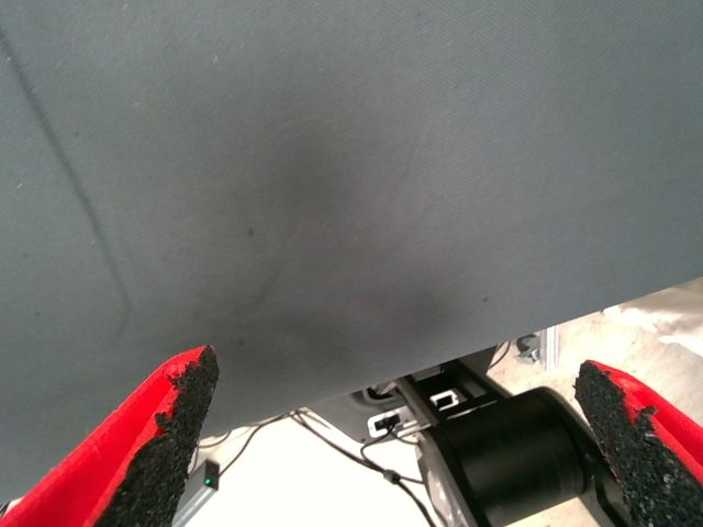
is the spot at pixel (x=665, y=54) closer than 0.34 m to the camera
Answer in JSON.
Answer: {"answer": true}
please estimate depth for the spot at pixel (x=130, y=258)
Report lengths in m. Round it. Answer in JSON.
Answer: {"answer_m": 0.14}
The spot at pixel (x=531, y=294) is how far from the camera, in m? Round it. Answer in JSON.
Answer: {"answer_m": 0.19}
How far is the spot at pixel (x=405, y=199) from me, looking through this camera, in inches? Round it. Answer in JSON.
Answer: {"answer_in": 6}
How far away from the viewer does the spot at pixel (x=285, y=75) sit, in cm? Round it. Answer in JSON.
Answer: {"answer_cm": 14}
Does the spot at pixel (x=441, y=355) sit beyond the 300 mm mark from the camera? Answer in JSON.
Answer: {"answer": false}
